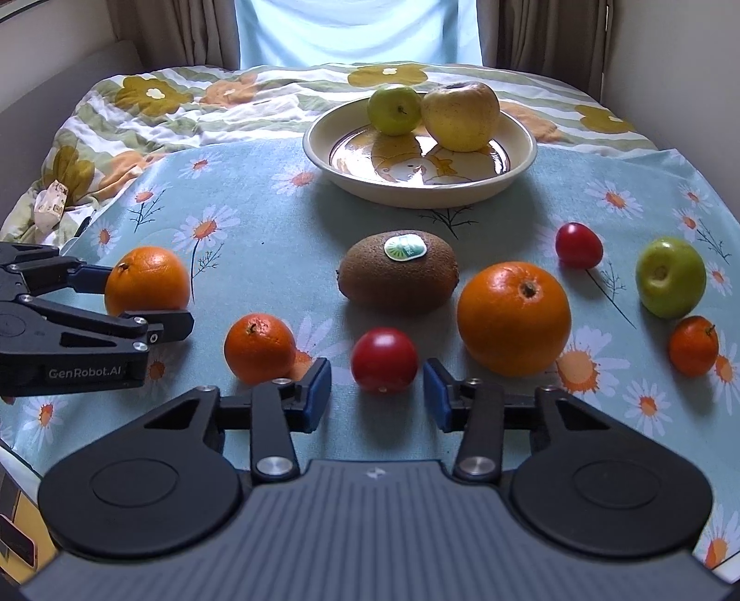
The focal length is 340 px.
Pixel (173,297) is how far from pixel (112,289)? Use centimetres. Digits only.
4.1
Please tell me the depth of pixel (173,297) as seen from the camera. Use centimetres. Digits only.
17.8
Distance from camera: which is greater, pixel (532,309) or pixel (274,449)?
pixel (532,309)
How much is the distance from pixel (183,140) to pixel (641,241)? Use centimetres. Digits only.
109.9
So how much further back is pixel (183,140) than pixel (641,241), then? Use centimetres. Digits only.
64.2
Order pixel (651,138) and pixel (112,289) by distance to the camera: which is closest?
pixel (112,289)
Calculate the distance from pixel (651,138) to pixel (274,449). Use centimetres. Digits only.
134.6
